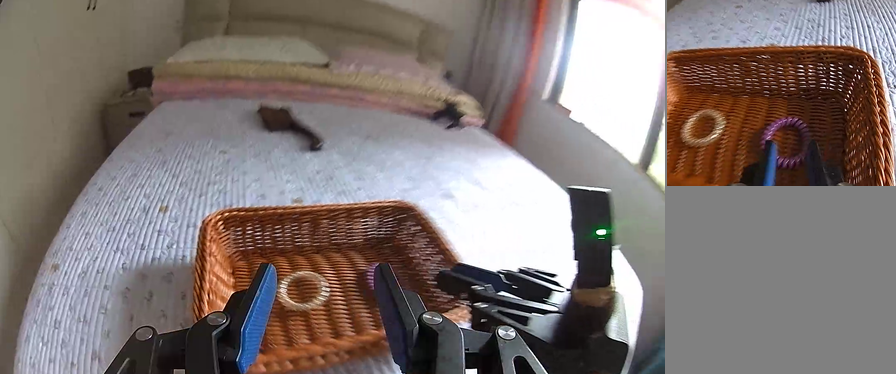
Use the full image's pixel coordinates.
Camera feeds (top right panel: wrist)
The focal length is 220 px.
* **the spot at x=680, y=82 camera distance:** 11.6 inches
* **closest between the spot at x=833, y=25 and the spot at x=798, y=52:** the spot at x=798, y=52
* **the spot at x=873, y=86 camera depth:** 7.3 inches
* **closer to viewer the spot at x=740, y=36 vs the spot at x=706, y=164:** the spot at x=706, y=164
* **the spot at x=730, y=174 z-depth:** 7.8 inches
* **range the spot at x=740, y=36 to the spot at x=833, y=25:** 7.2 inches
